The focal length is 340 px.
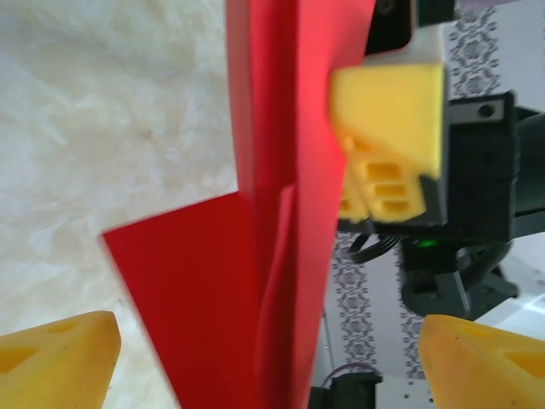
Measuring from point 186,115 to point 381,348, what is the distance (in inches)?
26.81

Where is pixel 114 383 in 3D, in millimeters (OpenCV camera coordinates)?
(-105, 120, 227)

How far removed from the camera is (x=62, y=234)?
8.00 inches

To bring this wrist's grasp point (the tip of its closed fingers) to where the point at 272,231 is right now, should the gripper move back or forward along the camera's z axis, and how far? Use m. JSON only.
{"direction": "back", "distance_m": 0.023}

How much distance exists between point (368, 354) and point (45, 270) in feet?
2.450

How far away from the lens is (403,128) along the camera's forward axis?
7.9 centimetres

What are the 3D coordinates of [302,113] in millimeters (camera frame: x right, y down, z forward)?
(7, -20, 70)

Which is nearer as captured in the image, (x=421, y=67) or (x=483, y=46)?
(x=421, y=67)

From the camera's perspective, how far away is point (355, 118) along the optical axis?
0.254 ft

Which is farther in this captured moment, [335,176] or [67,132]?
[67,132]

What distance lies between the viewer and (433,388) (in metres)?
0.087

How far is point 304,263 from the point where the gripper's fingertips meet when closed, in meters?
0.031

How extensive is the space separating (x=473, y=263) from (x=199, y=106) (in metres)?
0.294

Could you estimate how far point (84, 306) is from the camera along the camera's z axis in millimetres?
212

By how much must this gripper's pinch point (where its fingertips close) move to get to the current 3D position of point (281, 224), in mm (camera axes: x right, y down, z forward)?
(2, -31, -24)

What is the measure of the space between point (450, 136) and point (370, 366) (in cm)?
77.6

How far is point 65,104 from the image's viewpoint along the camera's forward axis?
8.39 inches

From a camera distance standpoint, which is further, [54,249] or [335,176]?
[54,249]

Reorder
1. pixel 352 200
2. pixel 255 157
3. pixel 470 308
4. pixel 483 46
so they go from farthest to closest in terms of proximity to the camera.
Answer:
pixel 483 46, pixel 470 308, pixel 352 200, pixel 255 157

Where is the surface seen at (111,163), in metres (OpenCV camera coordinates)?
(-0.113, -0.032, 0.244)

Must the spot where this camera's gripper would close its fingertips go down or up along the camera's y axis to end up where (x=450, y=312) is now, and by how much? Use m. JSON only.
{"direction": "down", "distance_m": 0.037}

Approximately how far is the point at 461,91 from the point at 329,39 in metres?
0.660

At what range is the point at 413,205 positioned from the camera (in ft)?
0.354

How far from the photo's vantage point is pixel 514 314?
239 mm

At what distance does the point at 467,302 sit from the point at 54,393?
0.239m

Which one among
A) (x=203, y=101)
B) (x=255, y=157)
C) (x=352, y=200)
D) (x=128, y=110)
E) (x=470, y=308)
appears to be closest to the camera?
(x=255, y=157)

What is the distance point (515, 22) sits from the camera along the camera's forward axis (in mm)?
564
